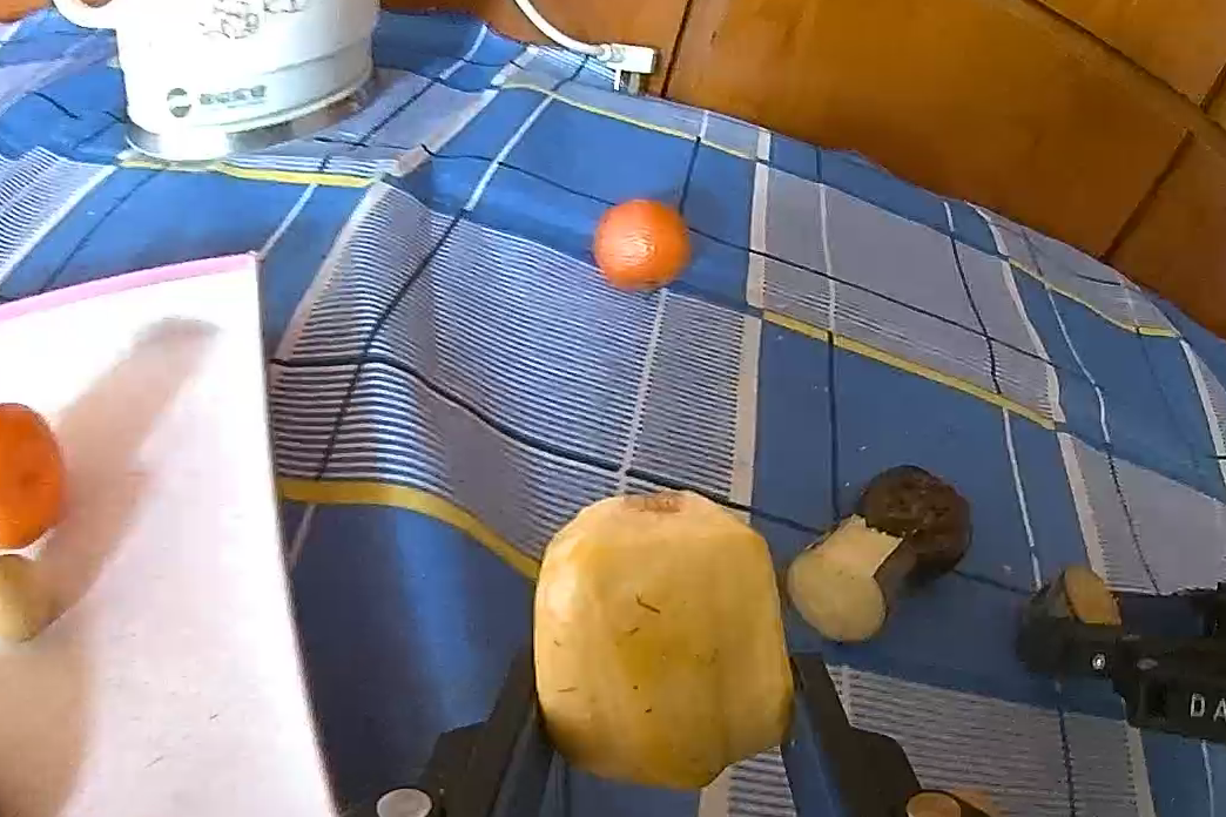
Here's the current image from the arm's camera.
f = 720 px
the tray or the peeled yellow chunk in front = the peeled yellow chunk
